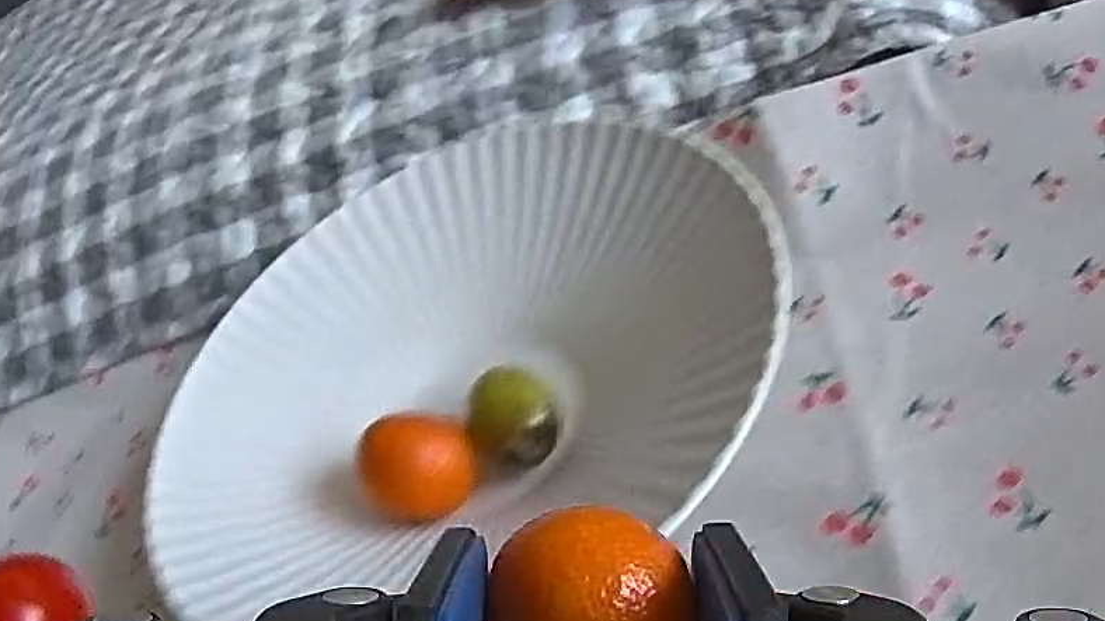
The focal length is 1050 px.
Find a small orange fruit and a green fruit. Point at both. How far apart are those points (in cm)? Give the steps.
Small orange fruit: pixel (415, 459), depth: about 29.7 cm
Green fruit: pixel (508, 408), depth: about 30.6 cm
Difference across the image: about 3.0 cm
Depth difference = 30.6 - 29.7 = 0.9 cm
Straight-line distance = sqrt(difference across the image^2 + depth difference^2) = sqrt(3.0^2 + 0.9^2) = 3.1 cm
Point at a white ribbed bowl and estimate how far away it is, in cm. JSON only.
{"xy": [609, 257], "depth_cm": 34.4}
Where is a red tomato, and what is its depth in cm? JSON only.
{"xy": [25, 599], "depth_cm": 19.6}
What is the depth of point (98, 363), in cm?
44.5
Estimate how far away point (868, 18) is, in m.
0.357
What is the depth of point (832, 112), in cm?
35.1
